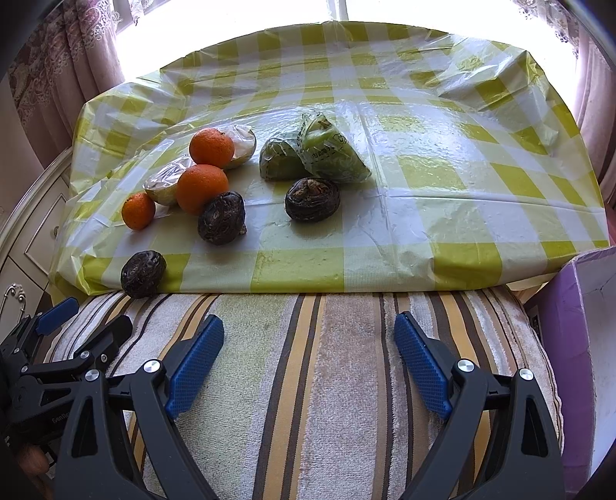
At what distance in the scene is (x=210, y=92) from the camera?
43.6 cm

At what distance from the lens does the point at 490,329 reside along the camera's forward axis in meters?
0.104

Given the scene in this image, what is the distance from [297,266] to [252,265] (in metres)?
0.030

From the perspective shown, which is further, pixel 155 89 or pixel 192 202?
pixel 155 89

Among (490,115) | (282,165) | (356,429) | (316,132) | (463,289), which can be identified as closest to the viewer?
(356,429)

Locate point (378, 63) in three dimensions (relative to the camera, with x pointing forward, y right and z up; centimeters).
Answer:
(38.8, 15.5, 43.6)

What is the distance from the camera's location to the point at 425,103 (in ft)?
0.984

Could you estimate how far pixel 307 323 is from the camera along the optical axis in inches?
4.49

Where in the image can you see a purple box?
(578, 346)

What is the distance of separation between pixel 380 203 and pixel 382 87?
360 millimetres

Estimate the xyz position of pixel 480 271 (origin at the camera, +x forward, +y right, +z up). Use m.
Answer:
(0.126, 0.112, -0.010)

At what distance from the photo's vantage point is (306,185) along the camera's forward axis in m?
0.152

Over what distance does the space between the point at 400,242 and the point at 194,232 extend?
0.158 meters

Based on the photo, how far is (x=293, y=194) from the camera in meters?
0.156

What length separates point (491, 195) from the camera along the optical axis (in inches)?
6.26

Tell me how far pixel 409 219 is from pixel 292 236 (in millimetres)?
82

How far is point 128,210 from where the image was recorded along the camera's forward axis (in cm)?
17.5

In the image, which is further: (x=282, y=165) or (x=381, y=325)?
(x=282, y=165)

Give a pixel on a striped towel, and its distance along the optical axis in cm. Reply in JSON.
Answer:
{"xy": [339, 385], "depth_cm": 8.4}
